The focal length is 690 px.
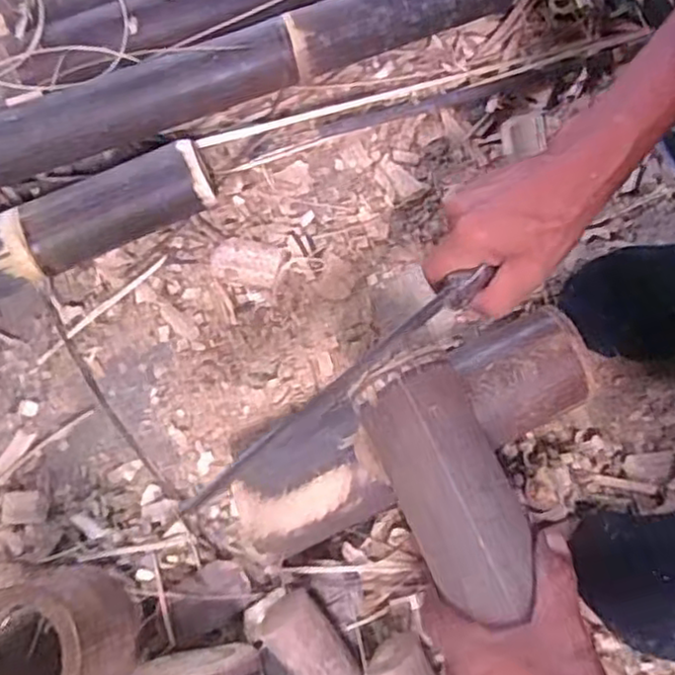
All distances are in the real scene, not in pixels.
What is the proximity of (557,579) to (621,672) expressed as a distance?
15.1 centimetres

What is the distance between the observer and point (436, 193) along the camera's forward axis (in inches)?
23.61

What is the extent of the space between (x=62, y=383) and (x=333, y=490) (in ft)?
0.809

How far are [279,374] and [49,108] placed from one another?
29.3cm

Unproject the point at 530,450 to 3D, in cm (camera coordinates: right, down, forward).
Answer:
(15.4, 8.8, 55.1)

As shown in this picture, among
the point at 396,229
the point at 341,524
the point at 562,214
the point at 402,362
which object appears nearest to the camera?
the point at 562,214

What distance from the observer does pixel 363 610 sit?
524 millimetres

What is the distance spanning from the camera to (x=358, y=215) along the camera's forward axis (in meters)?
0.597

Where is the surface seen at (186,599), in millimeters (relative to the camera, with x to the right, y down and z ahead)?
(-108, 187, 532)

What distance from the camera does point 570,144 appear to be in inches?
16.50

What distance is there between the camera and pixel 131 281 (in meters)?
0.601

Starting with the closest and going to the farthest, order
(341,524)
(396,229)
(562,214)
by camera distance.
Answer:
(562,214) < (341,524) < (396,229)

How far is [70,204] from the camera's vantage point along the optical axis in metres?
0.551

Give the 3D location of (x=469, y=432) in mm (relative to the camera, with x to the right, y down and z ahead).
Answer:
(89, 62, 466)

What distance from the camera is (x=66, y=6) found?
597 mm

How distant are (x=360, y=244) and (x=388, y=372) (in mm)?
162

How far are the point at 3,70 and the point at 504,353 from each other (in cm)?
47.5

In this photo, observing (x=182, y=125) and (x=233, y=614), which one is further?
(x=182, y=125)

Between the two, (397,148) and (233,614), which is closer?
(233,614)

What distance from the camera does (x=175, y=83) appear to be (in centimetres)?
57.4

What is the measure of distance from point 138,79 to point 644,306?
45.4 cm

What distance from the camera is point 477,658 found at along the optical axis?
1.357 feet

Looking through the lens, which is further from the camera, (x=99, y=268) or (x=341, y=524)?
(x=99, y=268)
